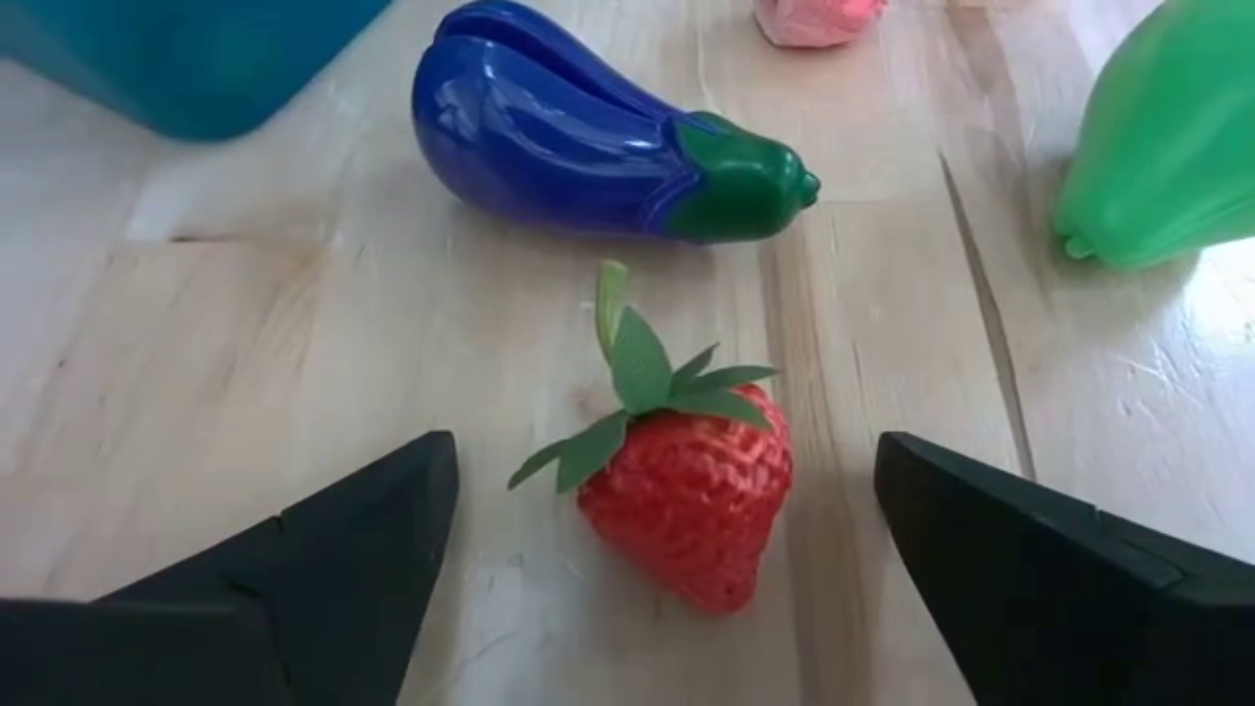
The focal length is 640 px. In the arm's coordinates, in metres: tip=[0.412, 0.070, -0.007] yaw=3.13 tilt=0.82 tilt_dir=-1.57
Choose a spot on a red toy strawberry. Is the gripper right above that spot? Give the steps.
Red toy strawberry: pixel (687, 481)
Where the gripper would land: (685, 458)
Offset right in the picture ≈ -0.002 m
Offset up in the picture ≈ -0.010 m
Picture right, in the arm's axes = (cos(yaw), sin(yaw)) = (cos(3.13), sin(3.13)) = (-1.000, 0.012)
Picture up, in the arm's axes = (-sin(yaw), cos(yaw)) = (-0.012, -1.000)
Move = offset right × picture right + offset up × picture up = -0.002 × (-1.000, 0.012) + (-0.010) × (-0.012, -1.000) = (0.002, 0.010) m
Goal = tip + move = (0.412, 0.070) + (0.002, 0.010) = (0.414, 0.080) m
Distance to move = √(0.002² + 0.010²) = 0.010 m
Lined up (within 0.02 m)? 0.010 < 0.02, so yes
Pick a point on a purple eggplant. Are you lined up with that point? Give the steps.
Purple eggplant: pixel (589, 148)
Where the gripper would land: (685, 458)
Offset right in the picture ≈ -0.017 m
Offset up in the picture ≈ 0.048 m
Picture right, in the arm's axes = (cos(yaw), sin(yaw)) = (cos(3.13), sin(3.13)) = (-1.000, 0.012)
Picture up, in the arm's axes = (-sin(yaw), cos(yaw)) = (-0.012, -1.000)
Move = offset right × picture right + offset up × picture up = -0.017 × (-1.000, 0.012) + 0.048 × (-0.012, -1.000) = (0.016, -0.048) m
Goal = tip + move = (0.412, 0.070) + (0.016, -0.048) = (0.428, 0.022) m
Distance to move = √(0.016² + (-0.048)²) = 0.051 m
Lined up (within 0.02 m)? 0.051 ≥ 0.02, so no
